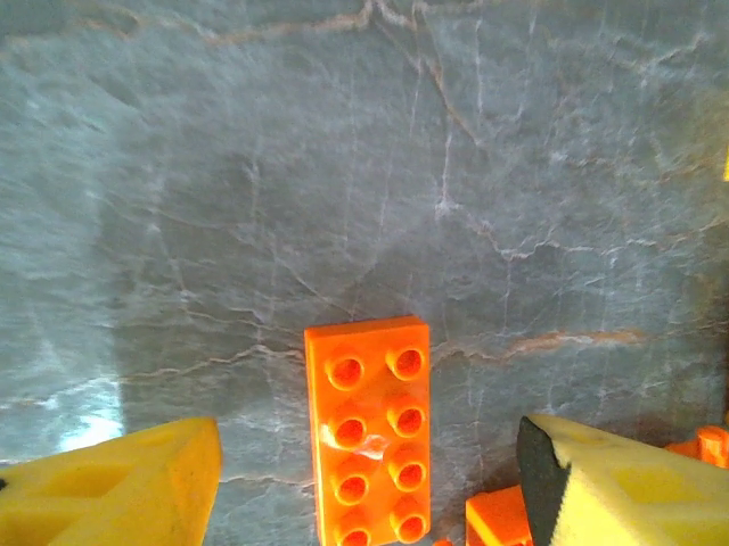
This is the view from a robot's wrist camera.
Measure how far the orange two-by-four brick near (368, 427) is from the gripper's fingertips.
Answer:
I'd put it at 2.2 centimetres.
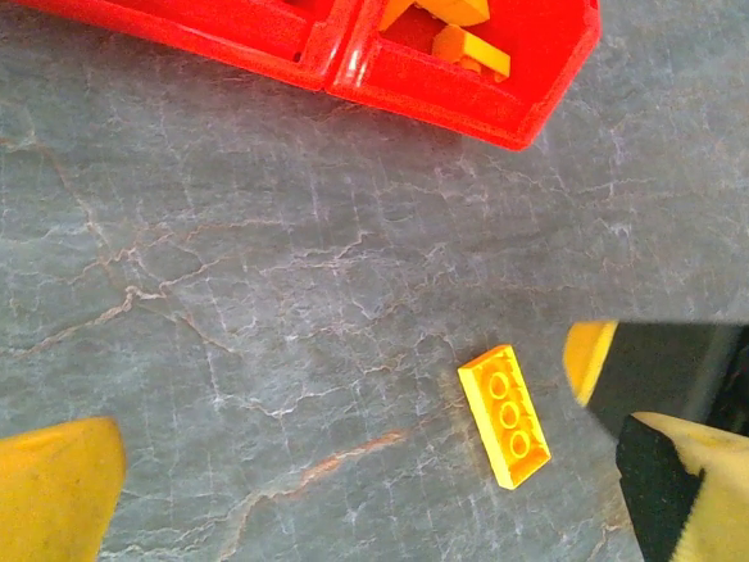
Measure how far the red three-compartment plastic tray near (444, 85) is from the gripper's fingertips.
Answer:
I'd put it at 18.5 centimetres.
